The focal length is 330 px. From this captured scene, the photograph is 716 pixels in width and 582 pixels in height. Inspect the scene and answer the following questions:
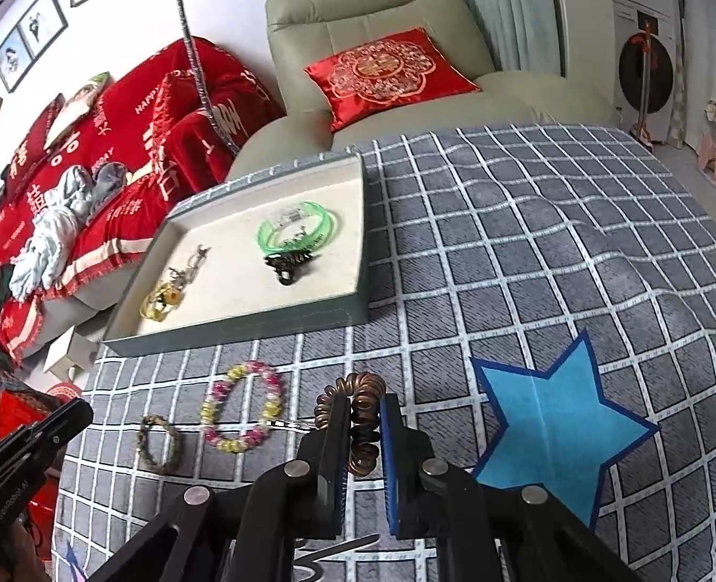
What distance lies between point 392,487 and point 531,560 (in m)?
0.037

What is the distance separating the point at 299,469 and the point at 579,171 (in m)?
0.392

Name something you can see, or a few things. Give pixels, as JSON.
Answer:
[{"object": "copper coil band", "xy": [358, 423]}, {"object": "olive braided bracelet", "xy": [159, 444]}]

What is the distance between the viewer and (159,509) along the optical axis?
0.571 feet

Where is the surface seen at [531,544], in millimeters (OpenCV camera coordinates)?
(34, 48, 42)

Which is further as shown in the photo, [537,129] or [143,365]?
[537,129]

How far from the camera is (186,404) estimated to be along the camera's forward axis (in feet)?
0.761

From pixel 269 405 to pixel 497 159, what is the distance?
34.0 centimetres

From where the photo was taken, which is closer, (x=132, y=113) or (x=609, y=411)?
(x=609, y=411)

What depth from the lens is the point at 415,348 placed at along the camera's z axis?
21.2 cm

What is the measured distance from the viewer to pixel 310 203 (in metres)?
0.330

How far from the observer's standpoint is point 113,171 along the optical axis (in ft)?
3.817

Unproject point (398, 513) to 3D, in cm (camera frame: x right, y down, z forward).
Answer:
(0.9, 4.8, 5.8)

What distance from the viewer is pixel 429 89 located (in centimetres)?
73.3

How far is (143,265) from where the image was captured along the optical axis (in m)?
0.355

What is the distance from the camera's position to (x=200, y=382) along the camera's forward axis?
24.3cm

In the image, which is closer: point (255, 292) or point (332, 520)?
point (332, 520)

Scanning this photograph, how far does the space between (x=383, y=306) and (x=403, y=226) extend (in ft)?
0.302
